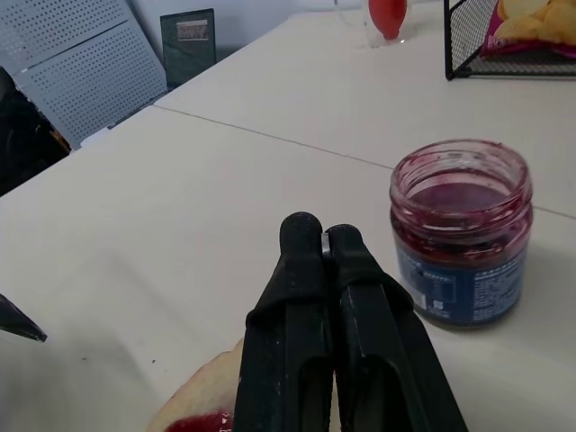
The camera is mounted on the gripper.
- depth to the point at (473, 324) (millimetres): 168
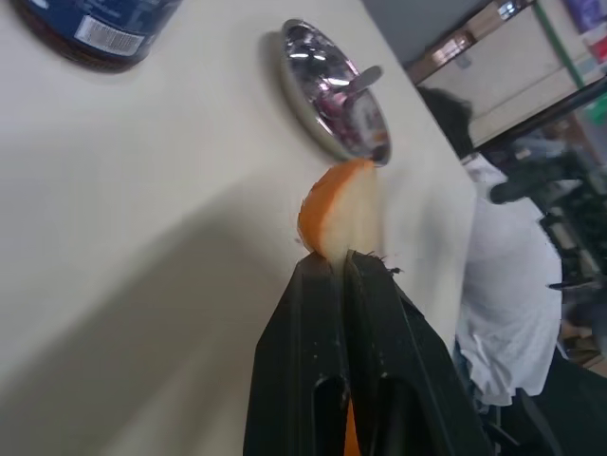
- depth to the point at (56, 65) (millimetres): 156
